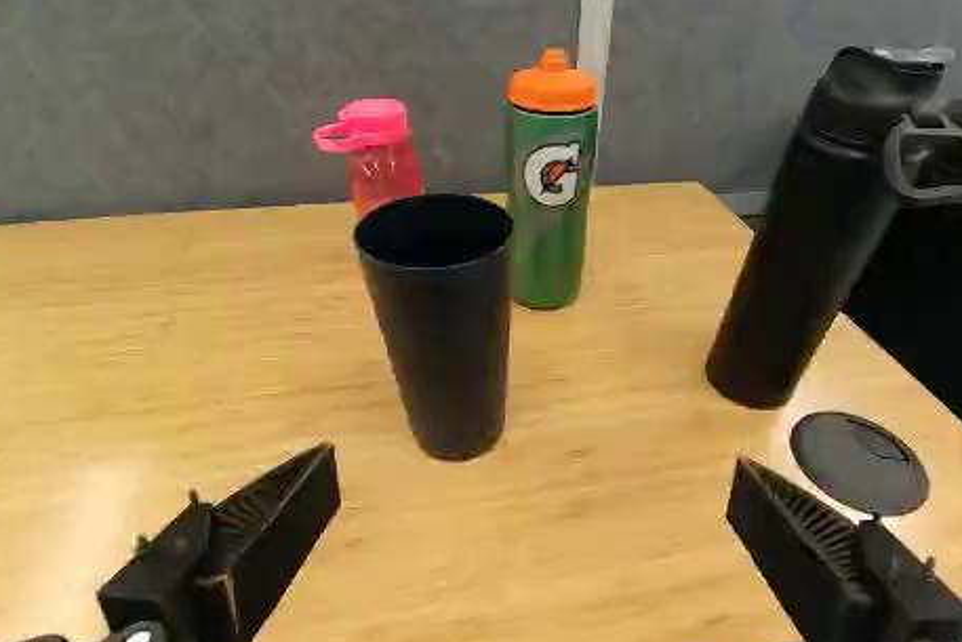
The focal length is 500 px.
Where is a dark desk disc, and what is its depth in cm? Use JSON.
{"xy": [847, 455], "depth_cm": 37.7}
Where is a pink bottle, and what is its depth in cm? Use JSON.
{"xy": [371, 129], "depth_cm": 42.6}
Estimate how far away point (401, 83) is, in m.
0.623
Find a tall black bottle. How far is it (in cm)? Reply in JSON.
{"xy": [872, 152], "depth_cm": 26.9}
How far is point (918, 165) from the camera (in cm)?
26.1
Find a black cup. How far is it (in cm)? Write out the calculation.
Pixel: (432, 247)
Edge pixels: (432, 194), (432, 455)
Apparent size = 455 - 194 = 261 px
Physical size: about 17.6 cm
Depth = focal length * physical size / apparent size = 500 * 17.6 / 261 = 33.7 cm
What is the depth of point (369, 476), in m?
0.351
